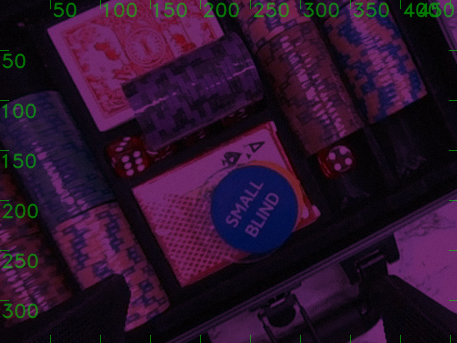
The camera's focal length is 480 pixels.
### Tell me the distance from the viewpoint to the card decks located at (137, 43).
27.4 cm

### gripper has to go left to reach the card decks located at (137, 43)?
yes

